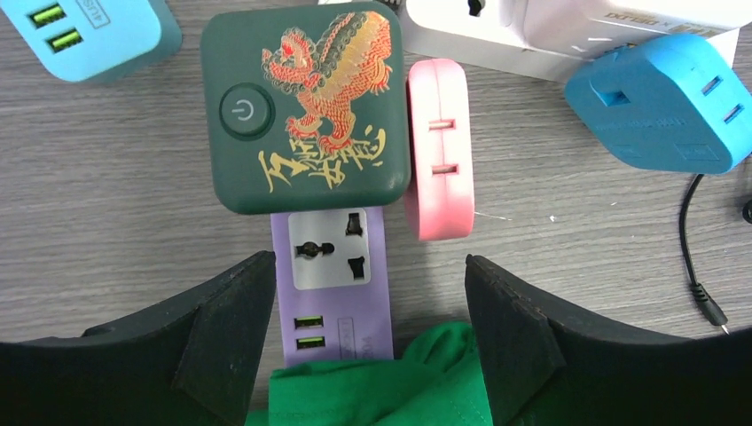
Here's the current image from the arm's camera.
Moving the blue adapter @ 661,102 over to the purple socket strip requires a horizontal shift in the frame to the left.
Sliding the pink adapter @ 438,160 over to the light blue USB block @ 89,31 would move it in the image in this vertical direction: up.
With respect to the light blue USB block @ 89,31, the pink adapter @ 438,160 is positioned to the right in the frame.
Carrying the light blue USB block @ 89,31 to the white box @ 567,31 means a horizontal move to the right in the frame.
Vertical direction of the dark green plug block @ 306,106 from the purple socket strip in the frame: up
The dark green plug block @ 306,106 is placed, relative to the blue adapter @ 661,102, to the left in this shot.
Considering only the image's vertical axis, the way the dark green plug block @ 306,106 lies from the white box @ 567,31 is down.
